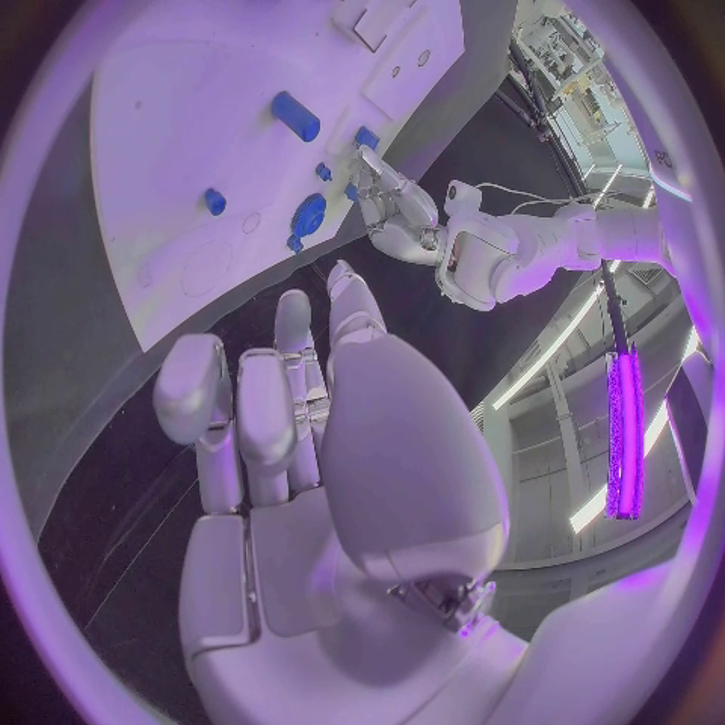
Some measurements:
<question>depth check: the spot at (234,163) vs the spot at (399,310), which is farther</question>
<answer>The spot at (399,310).</answer>
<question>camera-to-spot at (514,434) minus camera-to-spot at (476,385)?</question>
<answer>95.4 centimeters.</answer>
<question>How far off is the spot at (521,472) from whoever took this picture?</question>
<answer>200.4 centimeters.</answer>
